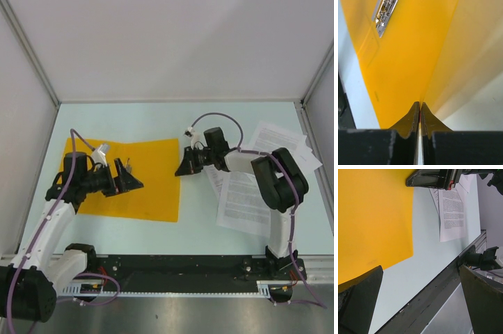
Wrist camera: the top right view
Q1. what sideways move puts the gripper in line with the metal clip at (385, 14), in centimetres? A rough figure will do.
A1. Left by 7 centimetres.

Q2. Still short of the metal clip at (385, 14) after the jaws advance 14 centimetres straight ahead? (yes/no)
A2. Yes.

